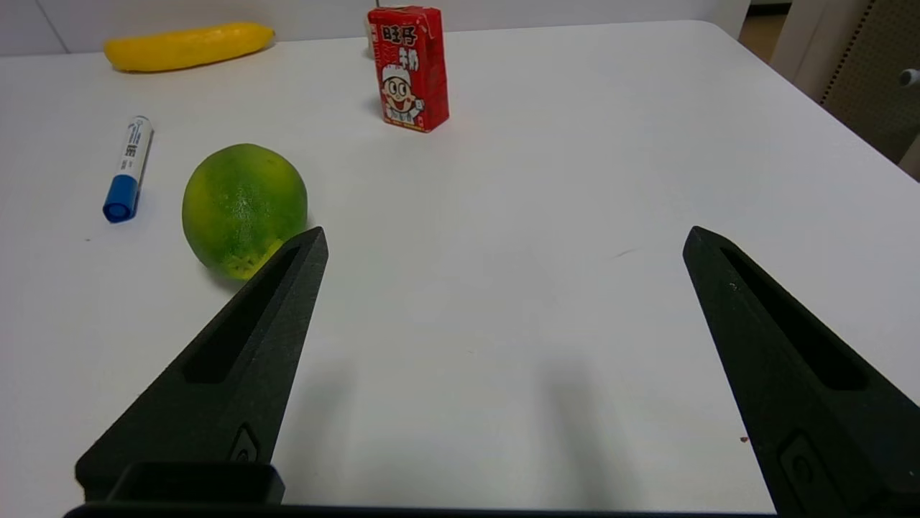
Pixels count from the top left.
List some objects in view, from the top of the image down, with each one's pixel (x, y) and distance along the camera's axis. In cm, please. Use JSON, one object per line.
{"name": "red drink carton", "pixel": [407, 44], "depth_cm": 34.7}
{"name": "yellow banana", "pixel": [173, 50], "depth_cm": 50.5}
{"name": "green round fruit", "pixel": [242, 202], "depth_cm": 23.2}
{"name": "blue and white marker", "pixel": [120, 205], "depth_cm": 31.4}

